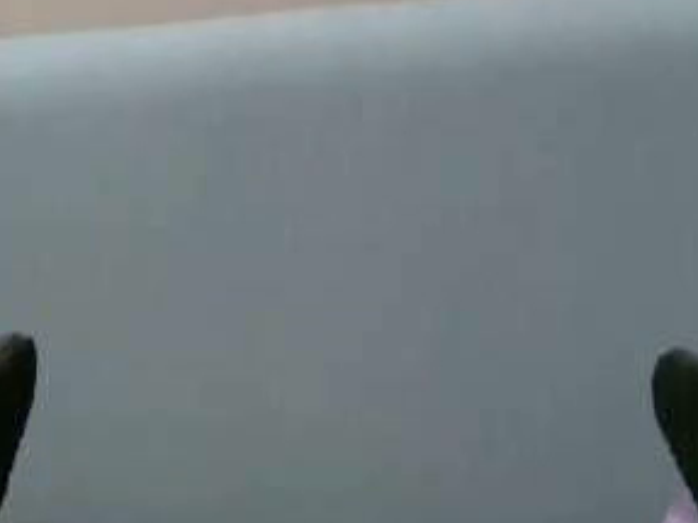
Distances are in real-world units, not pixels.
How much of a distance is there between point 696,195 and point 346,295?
28.1 cm

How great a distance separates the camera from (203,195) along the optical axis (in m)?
0.69

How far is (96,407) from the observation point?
73.6cm

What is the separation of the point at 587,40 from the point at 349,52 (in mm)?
185

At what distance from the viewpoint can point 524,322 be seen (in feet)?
2.21

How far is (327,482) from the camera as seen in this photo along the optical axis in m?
0.72

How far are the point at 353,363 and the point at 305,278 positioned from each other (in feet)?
0.23

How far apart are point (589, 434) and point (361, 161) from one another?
0.848 feet

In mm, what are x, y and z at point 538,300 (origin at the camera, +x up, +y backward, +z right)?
(-26, -667, 154)

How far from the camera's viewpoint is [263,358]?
709 millimetres

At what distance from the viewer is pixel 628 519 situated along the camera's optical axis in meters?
0.69

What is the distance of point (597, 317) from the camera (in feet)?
2.18

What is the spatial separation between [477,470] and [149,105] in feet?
1.24

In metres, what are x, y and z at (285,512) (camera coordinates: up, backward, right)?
(-0.177, -0.727, -0.060)

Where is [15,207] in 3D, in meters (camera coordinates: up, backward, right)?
(0.038, -0.724, -0.314)

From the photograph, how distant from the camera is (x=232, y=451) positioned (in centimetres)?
72.5

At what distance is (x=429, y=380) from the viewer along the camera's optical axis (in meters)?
0.69

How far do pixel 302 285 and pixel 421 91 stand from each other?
0.16 metres
